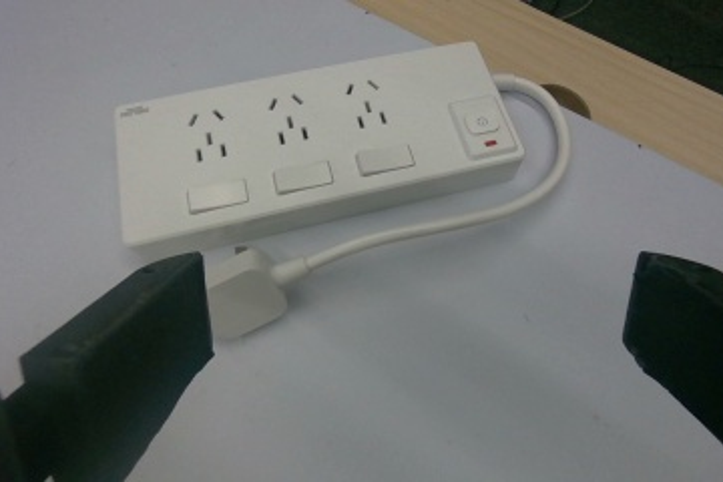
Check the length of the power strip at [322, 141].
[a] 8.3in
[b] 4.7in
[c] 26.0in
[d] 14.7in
a
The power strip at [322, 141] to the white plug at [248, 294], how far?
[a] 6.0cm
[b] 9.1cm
b
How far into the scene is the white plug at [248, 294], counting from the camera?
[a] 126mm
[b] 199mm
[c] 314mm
b
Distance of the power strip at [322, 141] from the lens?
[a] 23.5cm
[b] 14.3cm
a
